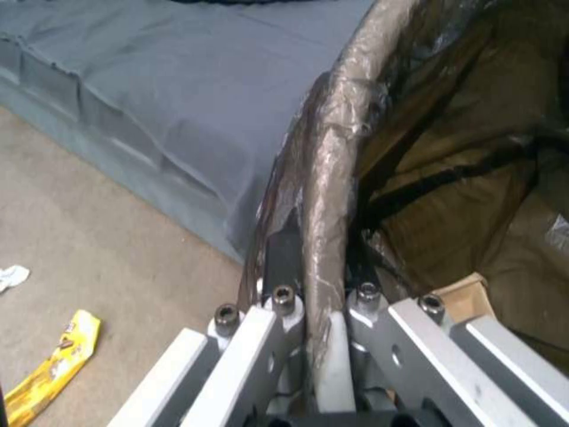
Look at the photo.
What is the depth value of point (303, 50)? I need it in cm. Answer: approx. 64.9 centimetres
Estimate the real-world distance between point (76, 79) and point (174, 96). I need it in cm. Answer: approx. 26.0 centimetres
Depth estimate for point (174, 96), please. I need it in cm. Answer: approx. 52.9 centimetres
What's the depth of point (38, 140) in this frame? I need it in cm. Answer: approx. 105.6 centimetres
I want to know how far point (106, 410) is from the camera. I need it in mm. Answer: approx. 522 millimetres
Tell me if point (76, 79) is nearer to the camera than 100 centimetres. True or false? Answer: true
